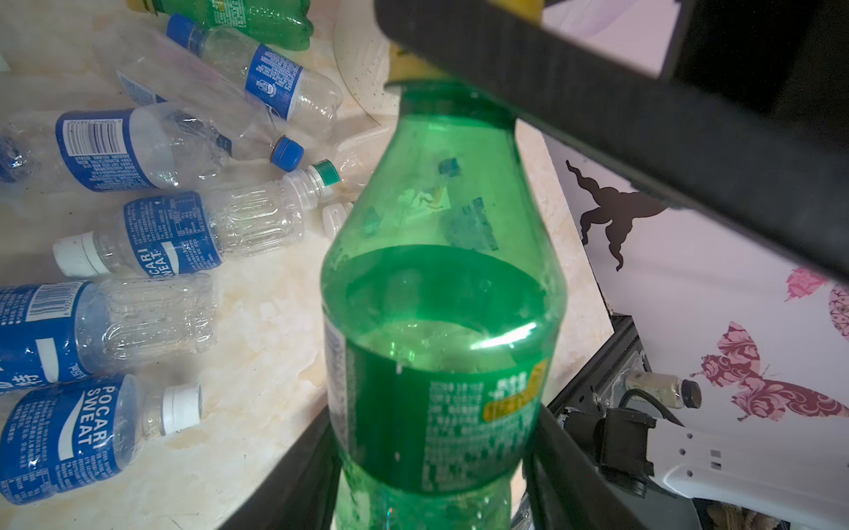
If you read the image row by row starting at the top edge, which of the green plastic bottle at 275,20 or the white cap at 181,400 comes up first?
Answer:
The green plastic bottle.
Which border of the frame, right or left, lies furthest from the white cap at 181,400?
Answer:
Right.
